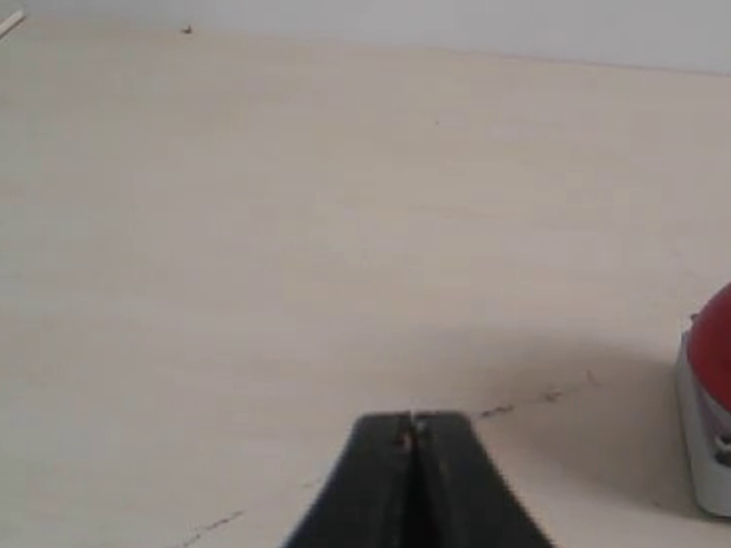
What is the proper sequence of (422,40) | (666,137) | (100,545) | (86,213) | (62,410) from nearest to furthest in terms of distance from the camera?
(100,545) < (62,410) < (86,213) < (666,137) < (422,40)

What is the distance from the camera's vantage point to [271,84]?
0.641 meters

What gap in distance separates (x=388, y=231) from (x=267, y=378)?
12.3 cm

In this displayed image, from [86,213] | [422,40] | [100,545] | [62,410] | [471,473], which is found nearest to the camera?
[471,473]

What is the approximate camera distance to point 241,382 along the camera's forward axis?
40.8 centimetres

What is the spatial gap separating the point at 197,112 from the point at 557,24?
25.3cm

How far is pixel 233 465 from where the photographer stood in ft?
1.217

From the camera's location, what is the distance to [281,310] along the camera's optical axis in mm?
447

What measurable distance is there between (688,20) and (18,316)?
1.521ft

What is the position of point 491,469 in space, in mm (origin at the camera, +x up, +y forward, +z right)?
(-20, 99, 13)

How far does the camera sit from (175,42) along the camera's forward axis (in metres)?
0.697

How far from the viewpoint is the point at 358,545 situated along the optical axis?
86 mm

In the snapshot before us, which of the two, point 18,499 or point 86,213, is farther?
point 86,213

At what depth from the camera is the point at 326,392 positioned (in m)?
0.404

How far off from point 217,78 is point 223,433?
329 mm

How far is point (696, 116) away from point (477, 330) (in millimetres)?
269

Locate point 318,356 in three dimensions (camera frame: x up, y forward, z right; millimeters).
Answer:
(-35, 422, -20)

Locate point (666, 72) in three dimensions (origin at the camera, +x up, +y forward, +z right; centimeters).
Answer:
(14.0, 66.8, 20.9)

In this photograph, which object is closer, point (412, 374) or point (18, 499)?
point (18, 499)

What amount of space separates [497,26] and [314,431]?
1.263 feet

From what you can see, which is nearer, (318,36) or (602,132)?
(602,132)

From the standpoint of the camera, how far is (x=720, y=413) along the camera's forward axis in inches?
13.75

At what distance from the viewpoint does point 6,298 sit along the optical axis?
1.483 ft
